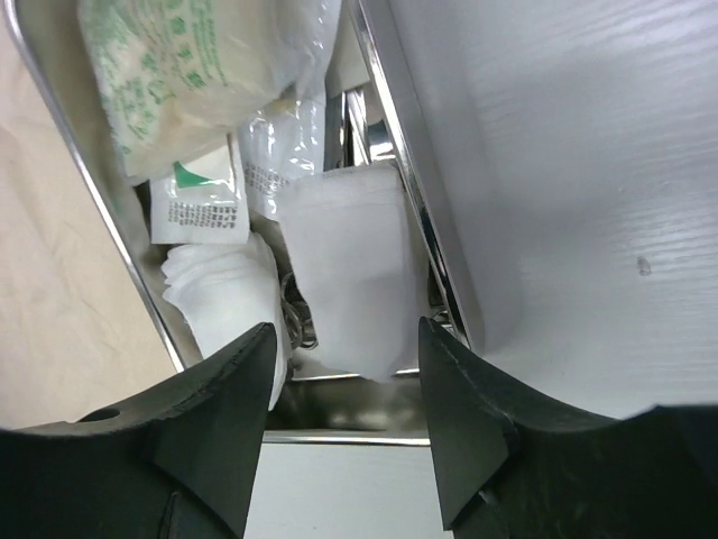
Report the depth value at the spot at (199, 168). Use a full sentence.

The distance between the lens and the spot at (199, 168) is 8.0 inches.

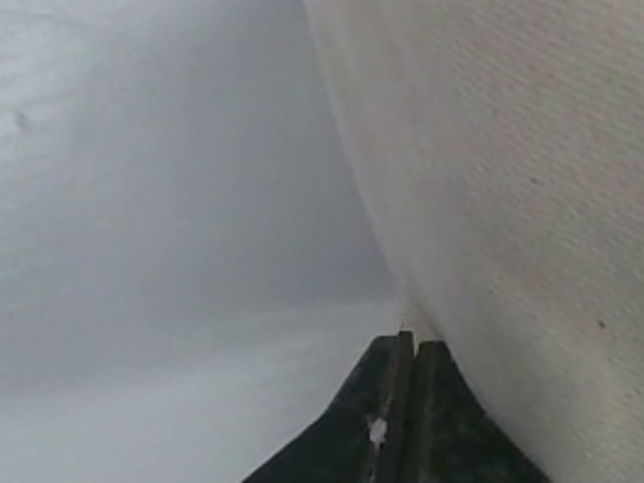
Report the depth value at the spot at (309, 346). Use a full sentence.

The distance between the lens and the spot at (309, 346) is 6.2 inches.

